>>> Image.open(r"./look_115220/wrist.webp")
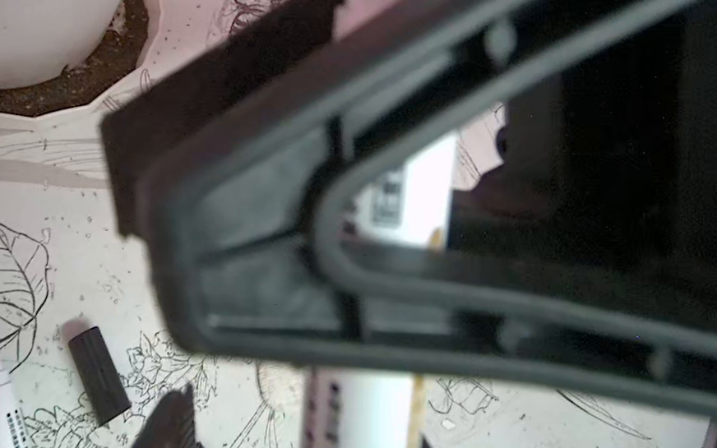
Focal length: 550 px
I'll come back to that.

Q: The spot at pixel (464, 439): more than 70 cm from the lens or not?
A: no
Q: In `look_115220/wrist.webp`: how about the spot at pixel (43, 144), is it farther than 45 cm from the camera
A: no
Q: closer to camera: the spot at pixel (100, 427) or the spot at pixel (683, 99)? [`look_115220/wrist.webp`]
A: the spot at pixel (683, 99)
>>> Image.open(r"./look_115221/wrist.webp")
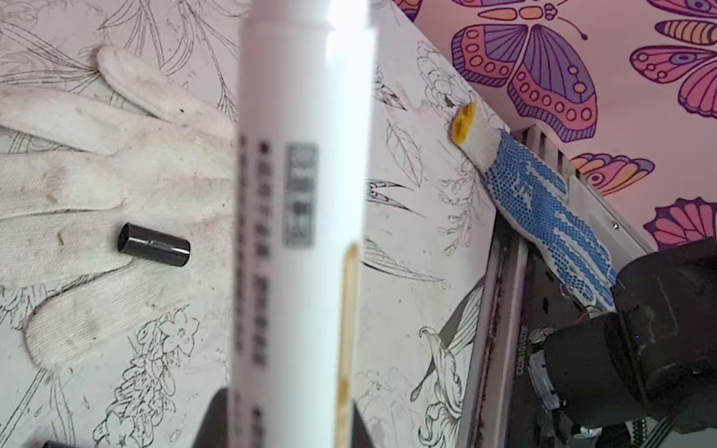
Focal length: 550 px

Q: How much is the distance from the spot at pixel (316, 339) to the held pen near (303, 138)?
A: 1.8 cm
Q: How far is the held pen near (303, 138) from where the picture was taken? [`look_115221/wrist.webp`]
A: 4.8 cm
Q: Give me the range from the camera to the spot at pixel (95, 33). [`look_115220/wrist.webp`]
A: 25.1 cm
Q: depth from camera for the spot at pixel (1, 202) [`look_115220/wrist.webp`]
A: 23.1 cm
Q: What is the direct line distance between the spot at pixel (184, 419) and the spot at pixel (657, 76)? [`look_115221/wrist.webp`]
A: 57.5 cm
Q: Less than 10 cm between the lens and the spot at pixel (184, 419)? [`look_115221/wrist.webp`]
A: no
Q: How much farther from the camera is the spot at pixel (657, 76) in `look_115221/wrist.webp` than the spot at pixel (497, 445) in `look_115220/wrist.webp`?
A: 26.2 cm
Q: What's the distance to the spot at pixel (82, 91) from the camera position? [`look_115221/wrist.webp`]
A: 28.5 cm
